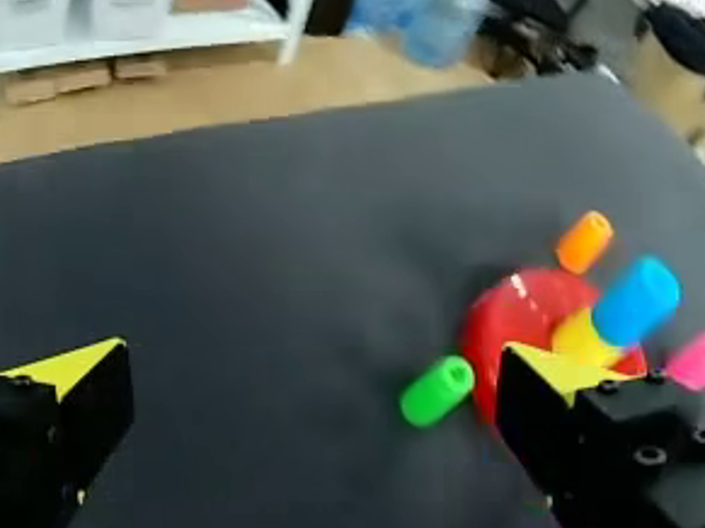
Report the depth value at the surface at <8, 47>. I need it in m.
1.110 metres
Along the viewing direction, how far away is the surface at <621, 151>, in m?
0.677 metres
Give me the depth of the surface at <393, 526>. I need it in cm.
27.8 centimetres
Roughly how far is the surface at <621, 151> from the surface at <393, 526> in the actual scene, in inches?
24.9 inches
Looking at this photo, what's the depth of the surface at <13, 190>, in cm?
31.6 centimetres
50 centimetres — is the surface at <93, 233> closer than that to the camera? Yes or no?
Yes
